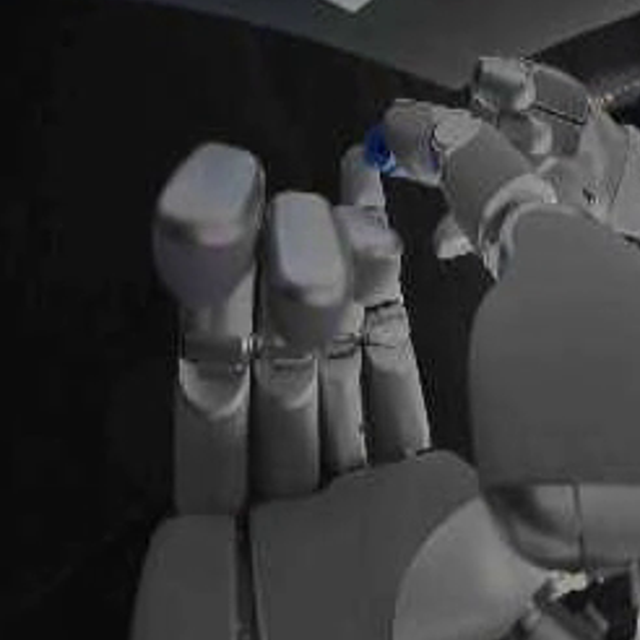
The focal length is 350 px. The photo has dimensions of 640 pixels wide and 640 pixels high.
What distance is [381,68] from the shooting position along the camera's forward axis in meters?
0.440

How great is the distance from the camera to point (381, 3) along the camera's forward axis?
11.53 inches

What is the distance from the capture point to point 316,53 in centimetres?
34.6

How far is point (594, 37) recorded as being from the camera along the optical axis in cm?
79.7

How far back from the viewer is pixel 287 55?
326 mm

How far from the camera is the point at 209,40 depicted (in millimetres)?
260

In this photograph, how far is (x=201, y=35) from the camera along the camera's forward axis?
25.4cm

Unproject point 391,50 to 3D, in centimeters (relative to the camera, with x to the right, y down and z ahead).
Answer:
(8.0, -28.3, 40.0)

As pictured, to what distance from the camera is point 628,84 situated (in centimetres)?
85.7

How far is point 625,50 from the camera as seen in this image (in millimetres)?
736

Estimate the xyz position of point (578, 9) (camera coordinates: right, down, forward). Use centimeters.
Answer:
(35.5, -36.5, 32.5)
